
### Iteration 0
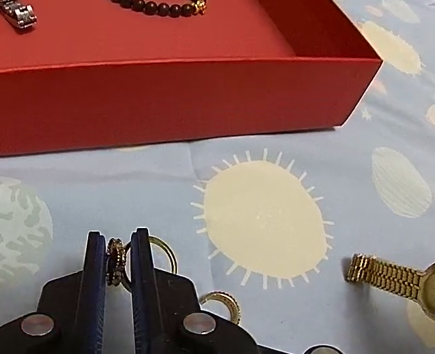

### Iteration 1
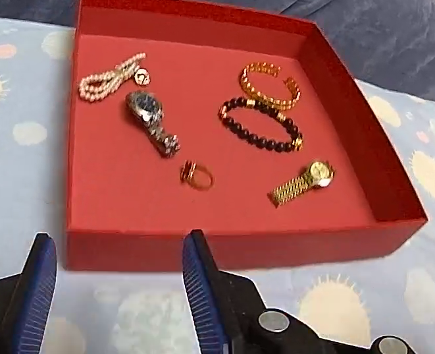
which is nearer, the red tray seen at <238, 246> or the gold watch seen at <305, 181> the red tray
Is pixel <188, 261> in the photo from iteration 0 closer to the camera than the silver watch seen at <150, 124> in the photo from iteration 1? yes
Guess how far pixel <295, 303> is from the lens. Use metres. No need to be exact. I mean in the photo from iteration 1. 0.25m
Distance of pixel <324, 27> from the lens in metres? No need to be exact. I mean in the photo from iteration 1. 0.84m
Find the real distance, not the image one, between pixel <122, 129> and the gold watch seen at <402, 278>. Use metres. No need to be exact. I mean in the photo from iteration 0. 0.13m
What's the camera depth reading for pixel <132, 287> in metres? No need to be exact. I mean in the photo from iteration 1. 0.22m
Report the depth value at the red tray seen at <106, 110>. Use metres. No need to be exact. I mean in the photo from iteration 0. 0.15m
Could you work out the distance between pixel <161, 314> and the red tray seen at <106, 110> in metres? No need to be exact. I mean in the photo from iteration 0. 0.09m
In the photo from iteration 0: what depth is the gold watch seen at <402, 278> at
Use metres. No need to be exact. 0.15m
